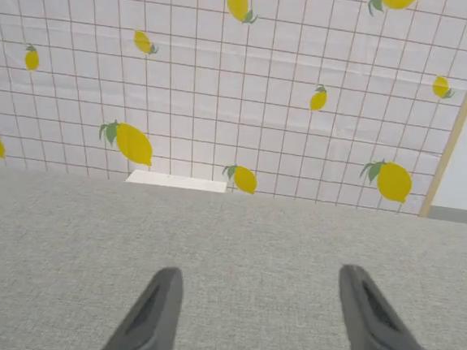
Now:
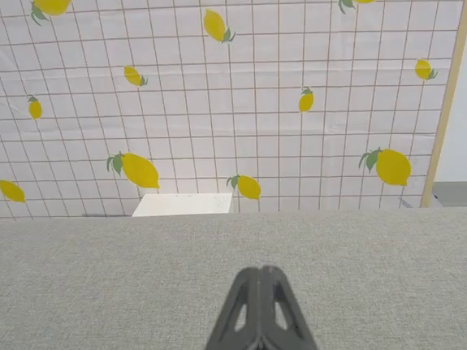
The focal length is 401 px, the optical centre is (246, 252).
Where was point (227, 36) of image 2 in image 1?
[249, 18]
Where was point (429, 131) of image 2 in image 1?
[435, 151]
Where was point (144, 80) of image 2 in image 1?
[154, 49]
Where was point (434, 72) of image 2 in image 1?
[450, 92]
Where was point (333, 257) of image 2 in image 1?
[348, 253]
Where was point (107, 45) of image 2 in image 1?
[121, 4]
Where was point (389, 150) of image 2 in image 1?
[393, 164]
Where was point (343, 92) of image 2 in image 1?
[358, 96]
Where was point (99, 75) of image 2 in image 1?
[107, 35]
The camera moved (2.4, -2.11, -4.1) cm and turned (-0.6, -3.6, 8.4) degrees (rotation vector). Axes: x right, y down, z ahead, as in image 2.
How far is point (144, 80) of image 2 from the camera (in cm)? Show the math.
Match in image 1: (154, 49)
Lens distortion: small
Corrected for the turn = (154, 49) rotated by (0.6, 3.6, -8.4) degrees = (151, 60)
Shift in y = 60 − 80 = -20 px
Pixels from centre = 60 − 252 = -192 px
Depth = (focal length × move down − pixels from centre × move ahead) ÷ shift = (401 × (-2.11) − (-192) × (-4.1)) ÷ (-20) = (-846.11 − 787.2) ÷ (-20) = -1633.31 ÷ (-20) = 81.7 cm
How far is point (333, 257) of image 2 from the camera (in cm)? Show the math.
Match in image 1: (348, 253)
Lens distortion: small
Corrected for the turn = (348, 253) rotated by (0.6, 3.6, -8.4) degrees = (374, 232)
Shift in x = 374 − 333 = 41 px
Pixels from centre = 374 − 246 = 128 px
Depth = (focal length × move right − pixels from centre × move ahead) ÷ shift = (401 × 2.4 − 128 × (-4.1)) ÷ 41 = (962.4 − (-524.8)) ÷ 41 = 1487.2 ÷ 41 = 36.3 cm
